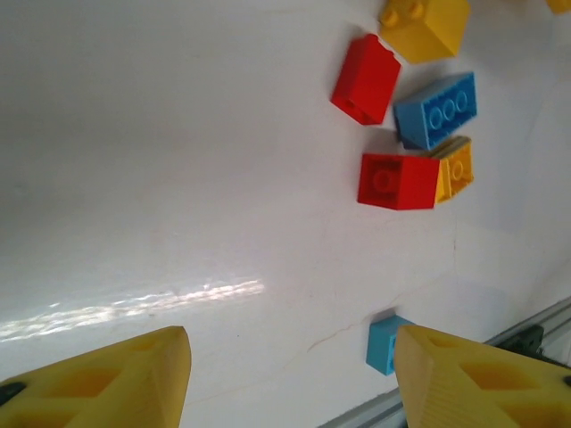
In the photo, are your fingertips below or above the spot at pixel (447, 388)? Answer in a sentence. In the photo, the fingertips are above the spot at pixel (447, 388).
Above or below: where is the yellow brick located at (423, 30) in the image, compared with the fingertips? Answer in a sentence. In the image, the yellow brick located at (423, 30) is above the fingertips.
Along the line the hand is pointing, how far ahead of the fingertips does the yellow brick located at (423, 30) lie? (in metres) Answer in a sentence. Counting only the direction the gripper points, the yellow brick located at (423, 30) is ahead of the jaw tips by 0.151 m.
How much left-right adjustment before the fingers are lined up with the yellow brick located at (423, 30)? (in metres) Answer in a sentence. The TCP must translate sideways to align with the yellow brick located at (423, 30), by 0.074 m to the right.
